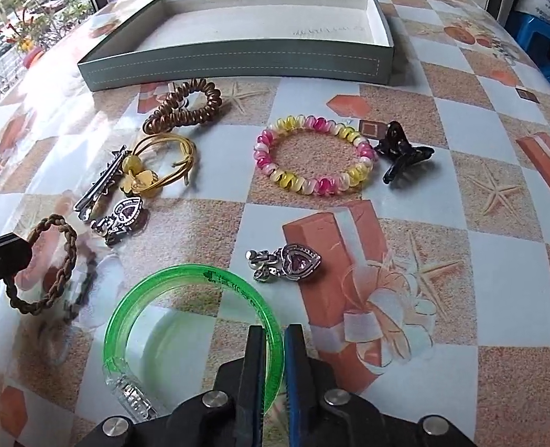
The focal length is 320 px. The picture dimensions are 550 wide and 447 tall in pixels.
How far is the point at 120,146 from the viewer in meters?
0.218

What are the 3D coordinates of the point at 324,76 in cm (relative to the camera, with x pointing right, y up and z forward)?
(4.0, 12.1, 24.4)

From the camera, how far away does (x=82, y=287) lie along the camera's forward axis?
15.6 centimetres

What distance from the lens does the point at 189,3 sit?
0.370 meters

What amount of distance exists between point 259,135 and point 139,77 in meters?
0.149

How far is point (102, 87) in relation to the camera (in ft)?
0.887

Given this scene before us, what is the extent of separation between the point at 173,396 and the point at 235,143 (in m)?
0.154

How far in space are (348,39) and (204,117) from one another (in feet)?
0.590

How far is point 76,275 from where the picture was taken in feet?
0.527

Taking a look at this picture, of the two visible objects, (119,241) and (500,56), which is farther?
(500,56)

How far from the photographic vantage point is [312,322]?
0.457 ft

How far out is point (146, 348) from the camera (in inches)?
5.37

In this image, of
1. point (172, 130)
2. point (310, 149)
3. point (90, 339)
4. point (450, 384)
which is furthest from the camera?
point (172, 130)

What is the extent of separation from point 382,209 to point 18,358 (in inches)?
9.06

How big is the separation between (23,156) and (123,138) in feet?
0.398

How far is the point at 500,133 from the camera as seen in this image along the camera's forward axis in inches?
8.09

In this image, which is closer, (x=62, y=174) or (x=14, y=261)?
(x=14, y=261)

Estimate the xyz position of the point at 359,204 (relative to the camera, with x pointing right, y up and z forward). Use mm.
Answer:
(47, 11, 174)

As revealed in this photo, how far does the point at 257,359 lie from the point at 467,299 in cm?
11.3

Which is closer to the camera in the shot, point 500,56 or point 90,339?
point 90,339

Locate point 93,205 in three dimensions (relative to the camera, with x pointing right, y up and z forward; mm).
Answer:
(-114, 13, 181)

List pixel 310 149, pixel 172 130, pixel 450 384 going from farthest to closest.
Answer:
1. pixel 172 130
2. pixel 310 149
3. pixel 450 384

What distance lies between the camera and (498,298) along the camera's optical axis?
137 millimetres
